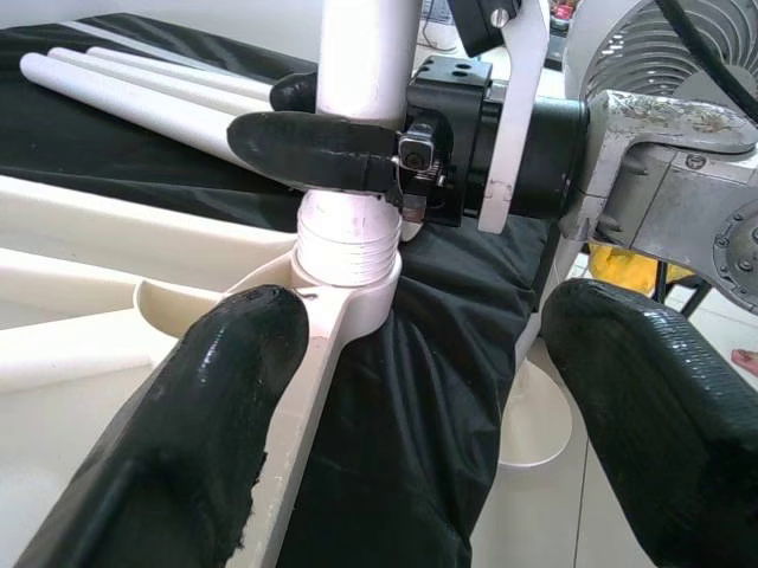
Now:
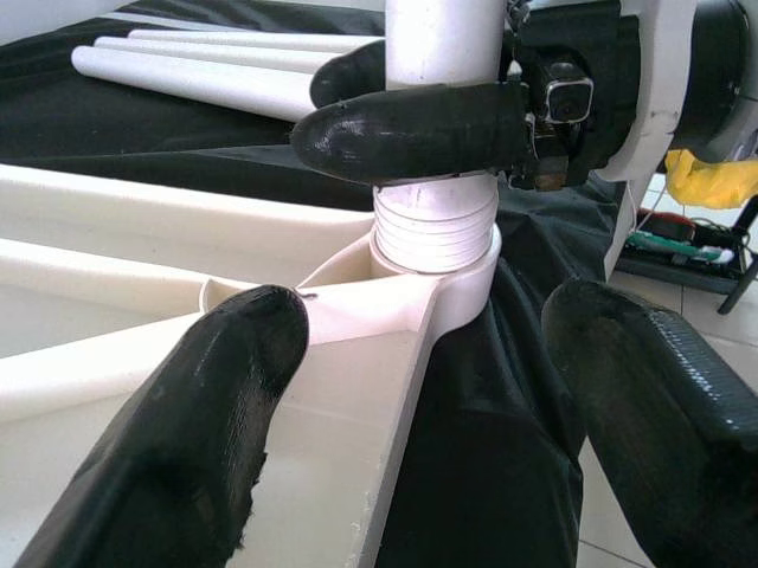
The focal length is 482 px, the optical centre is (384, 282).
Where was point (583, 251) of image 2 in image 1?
[494, 334]
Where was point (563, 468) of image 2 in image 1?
[452, 544]
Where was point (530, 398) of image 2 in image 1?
[432, 474]
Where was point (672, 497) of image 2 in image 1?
on the gripper
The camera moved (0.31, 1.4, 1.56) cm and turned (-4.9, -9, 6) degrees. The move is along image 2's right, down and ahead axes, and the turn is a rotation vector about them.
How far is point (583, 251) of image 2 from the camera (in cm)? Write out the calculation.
Match in image 1: (494, 334)
Lens distortion: small
With the camera's turn undone = (494, 334) rotated by (4.9, 9, -6) degrees = (579, 278)
Shift in y = 278 - 251 = 27 px
Pixels from centre = 278 - 282 = -4 px
Depth = (focal length * move down - pixels from centre * move ahead) / shift = (482 * 1.4 - (-4) * 1.56) / 27 = (674.8 - (-6.24)) / 27 = 681.04 / 27 = 25.2 cm
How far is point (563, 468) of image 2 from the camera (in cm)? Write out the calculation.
Match in image 1: (452, 544)
Lens distortion: small
With the camera's turn undone = (452, 544) rotated by (4.9, 9, -6) degrees = (552, 489)
Shift in y = 489 - 468 = 21 px
Pixels from centre = 489 - 282 = 207 px
Depth = (focal length * move down - pixels from centre * move ahead) / shift = (482 * 1.4 - 207 * 1.56) / 21 = (674.8 - 322.92) / 21 = 351.88 / 21 = 16.8 cm
